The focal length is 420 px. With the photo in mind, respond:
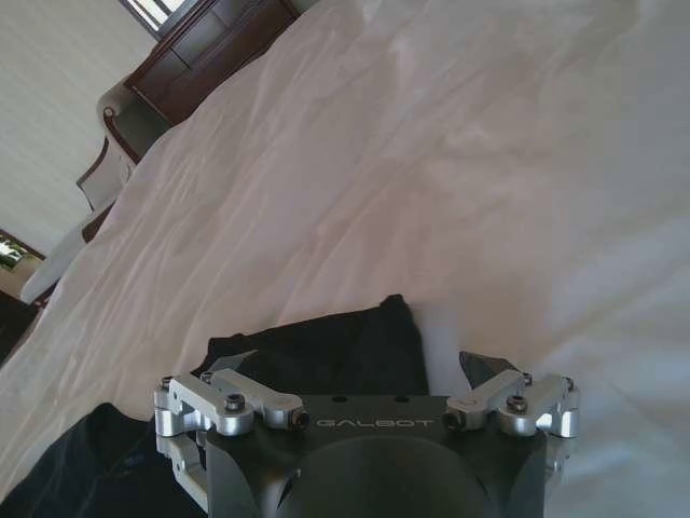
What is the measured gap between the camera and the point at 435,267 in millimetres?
260

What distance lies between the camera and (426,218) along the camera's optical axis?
0.961ft

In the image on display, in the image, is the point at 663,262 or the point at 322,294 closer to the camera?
the point at 663,262

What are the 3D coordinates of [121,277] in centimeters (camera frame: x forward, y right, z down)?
(66.1, -34.4, 2.5)

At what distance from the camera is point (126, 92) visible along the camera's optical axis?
103.59 inches

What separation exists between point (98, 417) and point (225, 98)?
2.980 feet

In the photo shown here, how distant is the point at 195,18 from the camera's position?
2.47 metres

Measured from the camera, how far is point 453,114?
0.35 meters

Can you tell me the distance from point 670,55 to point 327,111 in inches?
14.33

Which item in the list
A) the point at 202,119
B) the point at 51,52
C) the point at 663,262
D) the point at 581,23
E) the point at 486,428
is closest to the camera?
the point at 486,428

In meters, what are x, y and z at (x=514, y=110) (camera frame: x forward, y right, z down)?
(0.295, 0.123, -0.107)

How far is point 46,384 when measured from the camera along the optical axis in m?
0.58

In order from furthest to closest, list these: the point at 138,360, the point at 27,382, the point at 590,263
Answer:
the point at 27,382 → the point at 138,360 → the point at 590,263

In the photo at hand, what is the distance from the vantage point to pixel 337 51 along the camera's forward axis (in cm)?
68.0

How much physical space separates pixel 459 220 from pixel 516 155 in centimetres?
5.5

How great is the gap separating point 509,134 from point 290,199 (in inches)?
8.98

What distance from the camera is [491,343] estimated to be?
20.6 cm

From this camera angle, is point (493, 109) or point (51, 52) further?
point (51, 52)

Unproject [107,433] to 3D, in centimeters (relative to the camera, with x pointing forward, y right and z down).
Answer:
(35.4, -19.7, 14.5)

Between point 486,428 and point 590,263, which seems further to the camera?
point 590,263

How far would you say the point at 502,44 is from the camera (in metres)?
0.37

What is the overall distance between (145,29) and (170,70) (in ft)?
1.56

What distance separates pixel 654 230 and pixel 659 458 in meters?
0.10
